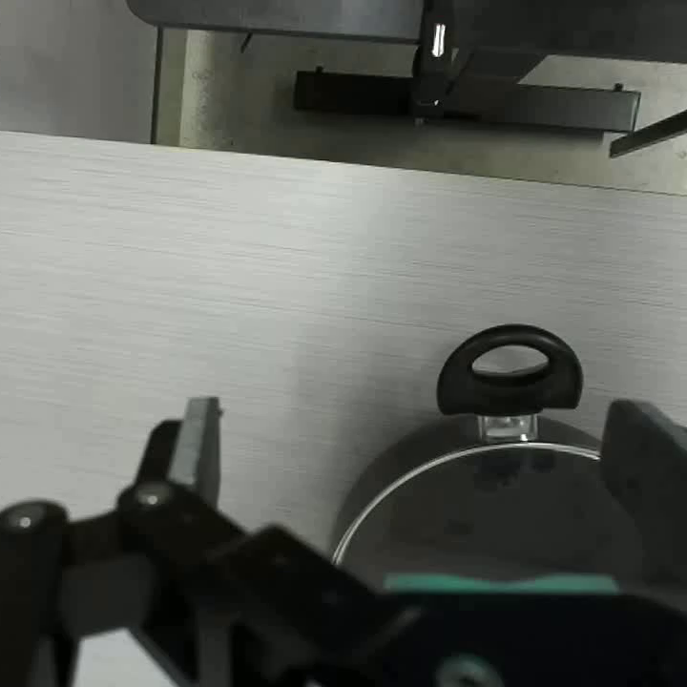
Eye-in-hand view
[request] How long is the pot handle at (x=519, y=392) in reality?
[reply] 3.3 inches.
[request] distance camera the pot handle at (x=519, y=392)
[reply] Approximately 17.0 inches.
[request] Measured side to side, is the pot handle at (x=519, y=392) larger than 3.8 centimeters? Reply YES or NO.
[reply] YES.
